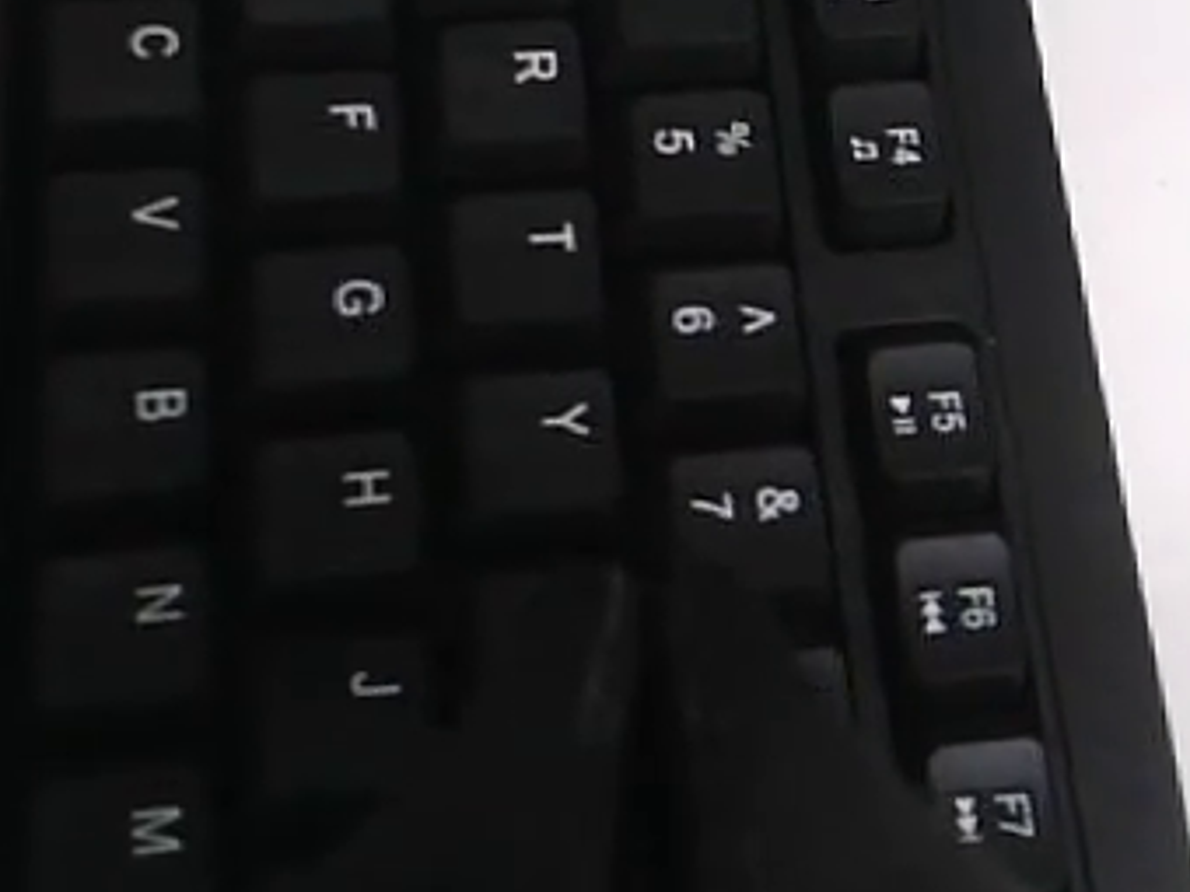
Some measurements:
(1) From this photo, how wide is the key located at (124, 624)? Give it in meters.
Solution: 0.015 m
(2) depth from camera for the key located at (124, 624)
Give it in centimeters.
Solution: 15.4 cm
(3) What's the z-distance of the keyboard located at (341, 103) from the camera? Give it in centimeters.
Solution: 17.3 cm
